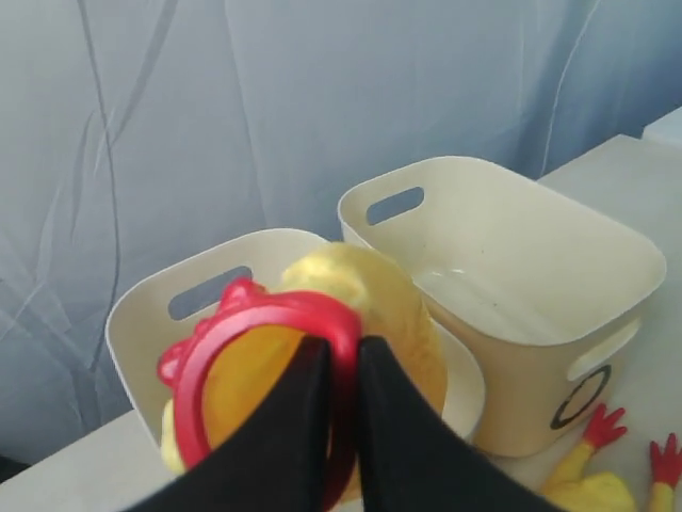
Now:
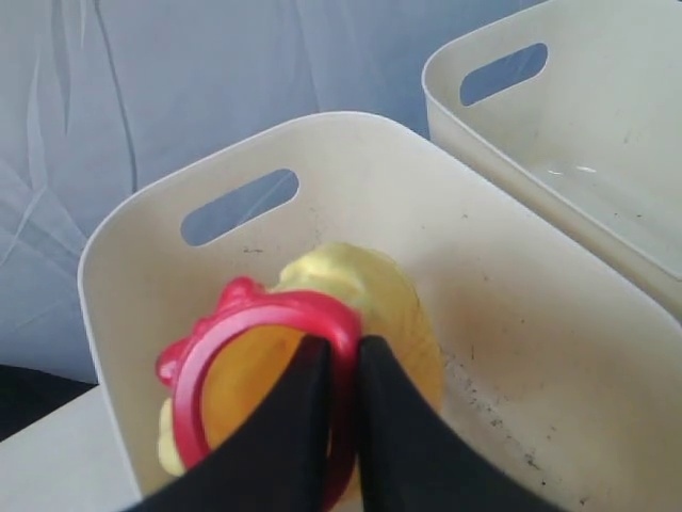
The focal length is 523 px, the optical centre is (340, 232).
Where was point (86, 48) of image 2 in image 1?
[97, 178]
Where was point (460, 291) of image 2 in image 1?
hidden
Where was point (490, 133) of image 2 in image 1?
[389, 245]
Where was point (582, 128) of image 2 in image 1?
[453, 243]
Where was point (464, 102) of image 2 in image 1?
[369, 223]
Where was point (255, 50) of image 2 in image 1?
[220, 181]
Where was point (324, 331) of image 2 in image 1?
moved
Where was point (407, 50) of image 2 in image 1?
[334, 182]
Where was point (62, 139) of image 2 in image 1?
[66, 243]
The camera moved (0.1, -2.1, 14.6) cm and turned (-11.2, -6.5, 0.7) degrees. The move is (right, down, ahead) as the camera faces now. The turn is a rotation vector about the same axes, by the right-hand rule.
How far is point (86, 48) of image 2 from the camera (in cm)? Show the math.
Same point in image 1: (97, 178)
Lens distortion: small
Corrected for the turn = (97, 178) rotated by (11.2, 6.5, -0.7) degrees = (157, 79)
Parallax in x = 157 - 86 = 71 px
Pixels from centre = 157 - 340 = -183 px
Depth = (focal length * move right - pixels from centre * move ahead) / parallax = (523 * 0.1 - (-183) * 14.6) / 71 = (52.3 - (-2671.8)) / 71 = 2724.1 / 71 = 38.4 cm
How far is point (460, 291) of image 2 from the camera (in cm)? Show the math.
Same point in image 1: hidden, so can't triangulate
Depth ≈ 29.3 cm
